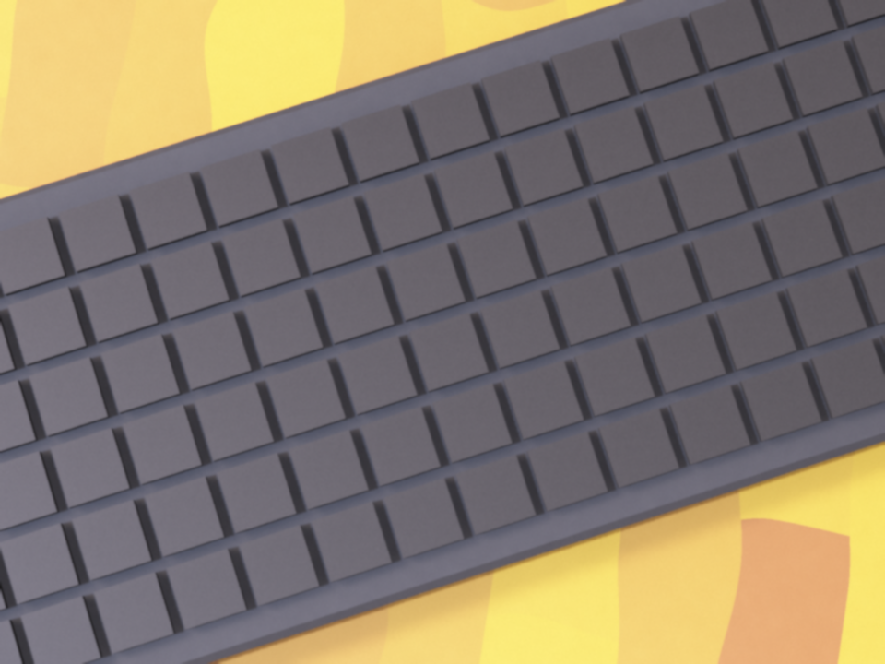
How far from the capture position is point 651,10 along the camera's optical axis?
52.7cm

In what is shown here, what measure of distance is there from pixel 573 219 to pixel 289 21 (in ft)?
0.31

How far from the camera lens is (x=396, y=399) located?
51.0 cm

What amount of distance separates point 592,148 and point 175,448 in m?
0.13

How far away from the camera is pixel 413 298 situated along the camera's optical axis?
51.4cm

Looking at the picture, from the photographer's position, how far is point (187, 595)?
504 mm

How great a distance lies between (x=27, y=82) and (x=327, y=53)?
8.1 cm

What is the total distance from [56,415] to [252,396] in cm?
5.0

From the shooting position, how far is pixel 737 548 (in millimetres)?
522

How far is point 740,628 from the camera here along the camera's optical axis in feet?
1.70

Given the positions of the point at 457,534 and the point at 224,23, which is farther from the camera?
the point at 224,23

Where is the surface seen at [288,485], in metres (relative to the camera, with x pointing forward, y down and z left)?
(0.509, 0.039, 0.039)

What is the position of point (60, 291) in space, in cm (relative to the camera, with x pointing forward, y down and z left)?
(51.4, -1.0, 9.7)

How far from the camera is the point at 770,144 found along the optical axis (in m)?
0.52

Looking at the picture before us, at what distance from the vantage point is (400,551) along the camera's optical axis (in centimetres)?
50.8

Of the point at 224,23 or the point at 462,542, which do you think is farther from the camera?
the point at 224,23

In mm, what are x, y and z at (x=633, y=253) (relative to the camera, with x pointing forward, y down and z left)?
(518, -20, -49)

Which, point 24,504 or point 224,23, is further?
point 224,23

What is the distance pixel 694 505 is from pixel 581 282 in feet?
0.21

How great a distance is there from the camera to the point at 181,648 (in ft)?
1.66

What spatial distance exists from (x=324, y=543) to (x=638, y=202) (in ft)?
0.39
